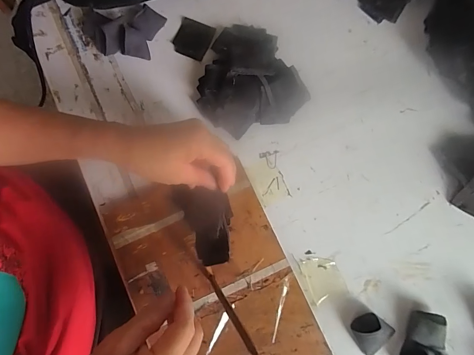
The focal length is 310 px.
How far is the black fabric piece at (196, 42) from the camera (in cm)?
42.6
